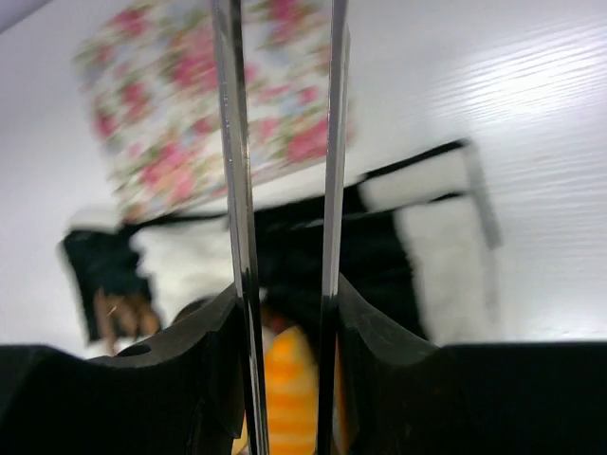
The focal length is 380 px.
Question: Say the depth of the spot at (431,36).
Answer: 279 millimetres.

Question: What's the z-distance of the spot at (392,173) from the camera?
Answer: 304 millimetres.

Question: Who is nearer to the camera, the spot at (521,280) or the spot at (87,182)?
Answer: The spot at (521,280).

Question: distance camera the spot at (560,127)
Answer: 253 millimetres.

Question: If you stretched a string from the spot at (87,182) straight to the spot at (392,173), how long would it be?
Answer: 398 millimetres.

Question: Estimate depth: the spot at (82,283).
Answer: 495 millimetres.

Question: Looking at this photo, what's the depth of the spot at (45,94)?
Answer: 497 millimetres.

